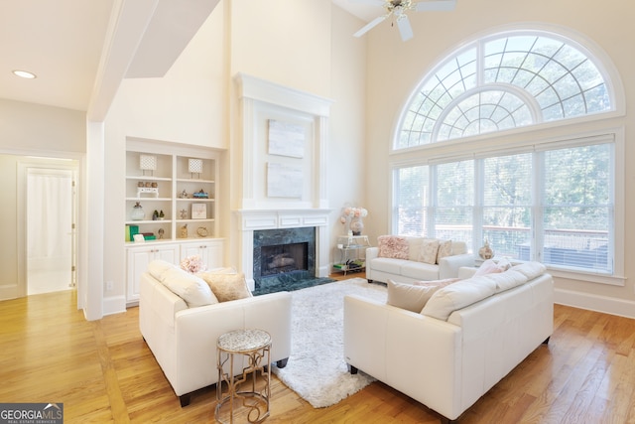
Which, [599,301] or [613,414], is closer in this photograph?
[613,414]

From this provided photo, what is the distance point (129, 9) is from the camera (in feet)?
4.96

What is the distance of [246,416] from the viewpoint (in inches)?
78.5

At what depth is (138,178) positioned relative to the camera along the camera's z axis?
4484 mm

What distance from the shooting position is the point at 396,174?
22.1 feet

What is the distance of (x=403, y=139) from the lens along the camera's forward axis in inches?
261

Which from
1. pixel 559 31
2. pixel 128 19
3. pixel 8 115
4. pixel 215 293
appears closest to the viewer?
pixel 128 19

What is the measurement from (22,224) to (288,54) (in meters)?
5.00

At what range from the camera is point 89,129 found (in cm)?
367

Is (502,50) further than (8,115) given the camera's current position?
Yes

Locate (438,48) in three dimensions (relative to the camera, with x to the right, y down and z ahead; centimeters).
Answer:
(230, -312, 589)

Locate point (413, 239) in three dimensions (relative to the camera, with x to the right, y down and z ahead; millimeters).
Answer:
(1680, 487, 5414)

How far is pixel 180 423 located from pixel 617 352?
384 cm

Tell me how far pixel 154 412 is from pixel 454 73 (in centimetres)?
658

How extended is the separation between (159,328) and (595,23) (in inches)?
249

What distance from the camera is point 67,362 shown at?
2.72 m

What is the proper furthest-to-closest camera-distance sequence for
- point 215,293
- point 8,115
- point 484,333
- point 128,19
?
1. point 8,115
2. point 215,293
3. point 484,333
4. point 128,19

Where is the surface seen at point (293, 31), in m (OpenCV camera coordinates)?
(-0.45, -3.33, 5.69)

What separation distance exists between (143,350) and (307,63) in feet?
17.4

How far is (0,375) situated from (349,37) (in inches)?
297

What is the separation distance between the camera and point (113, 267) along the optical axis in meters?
4.04

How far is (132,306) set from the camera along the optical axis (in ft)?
14.0

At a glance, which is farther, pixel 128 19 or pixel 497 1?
pixel 497 1
